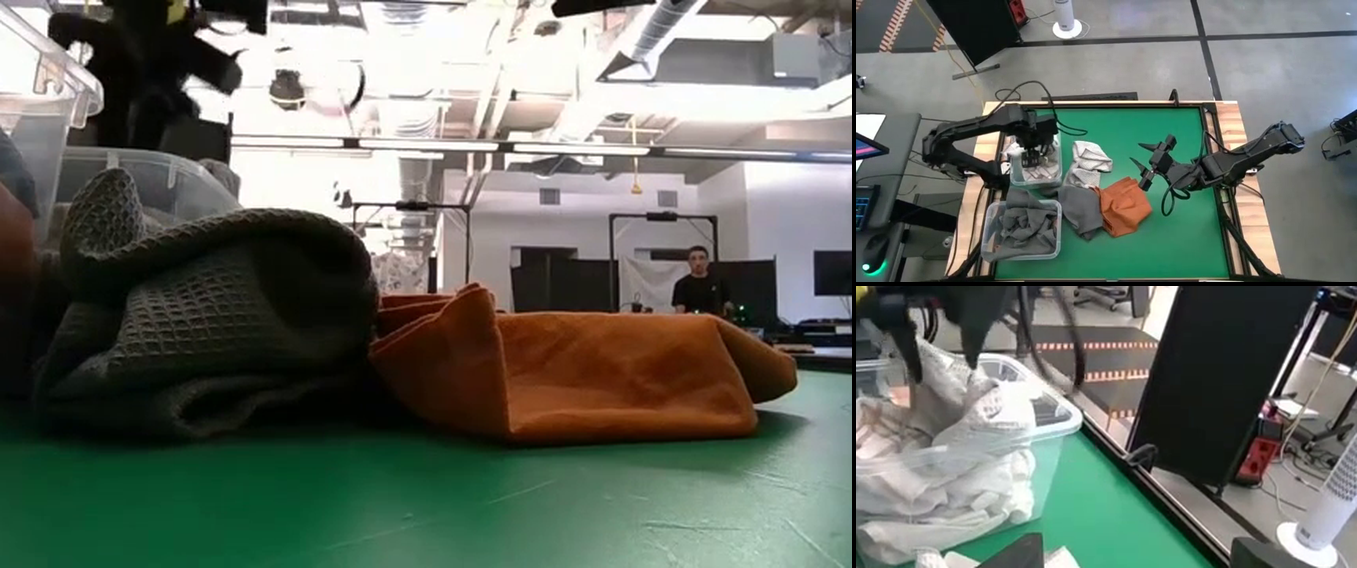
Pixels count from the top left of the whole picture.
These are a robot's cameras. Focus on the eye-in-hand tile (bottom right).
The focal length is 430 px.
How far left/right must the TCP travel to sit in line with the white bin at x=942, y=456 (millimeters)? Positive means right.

-155

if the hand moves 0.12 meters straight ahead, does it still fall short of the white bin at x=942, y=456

yes

